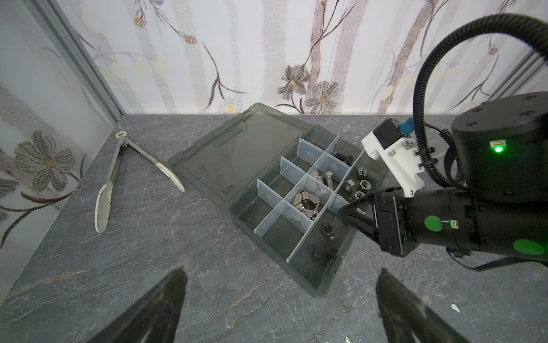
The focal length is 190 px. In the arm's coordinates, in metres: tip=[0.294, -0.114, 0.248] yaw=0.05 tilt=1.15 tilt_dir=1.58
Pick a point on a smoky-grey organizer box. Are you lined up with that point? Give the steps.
Smoky-grey organizer box: pixel (252, 163)
Where the gripper would land if lowered straight down: (264, 318)
Gap right in the image ≈ -0.038 m
Gap up in the image ≈ 0.274 m
Image right, in the arm's axes = (cos(yaw), sin(yaw)) = (cos(0.05), sin(0.05)) = (0.999, 0.050)
Image up, in the arm's axes = (-sin(yaw), cos(yaw)) = (-0.050, 0.999)
Move = gap right × image right + gap up × image up = -0.038 × (0.999, 0.050) + 0.274 × (-0.050, 0.999) = (-0.052, 0.272) m
Goal = tip + move = (0.294, -0.114) + (-0.052, 0.272) = (0.242, 0.158) m
Length of the move = √((-0.052)² + 0.272²) = 0.277 m
Lined up (within 0.02 m)? 0.277 ≥ 0.02, so no
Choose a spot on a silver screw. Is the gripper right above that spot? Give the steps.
Silver screw: pixel (328, 175)
Where the gripper would land if lowered straight down: (264, 318)
Gap right in the image ≈ 0.131 m
Gap up in the image ≈ 0.234 m
Image right, in the arm's axes = (cos(yaw), sin(yaw)) = (cos(0.05), sin(0.05)) = (0.999, 0.050)
Image up, in the arm's axes = (-sin(yaw), cos(yaw)) = (-0.050, 0.999)
Move = gap right × image right + gap up × image up = 0.131 × (0.999, 0.050) + 0.234 × (-0.050, 0.999) = (0.119, 0.240) m
Goal = tip + move = (0.294, -0.114) + (0.119, 0.240) = (0.413, 0.126) m
Length of the move = √(0.119² + 0.240²) = 0.268 m
Lined up (within 0.02 m)? 0.268 ≥ 0.02, so no
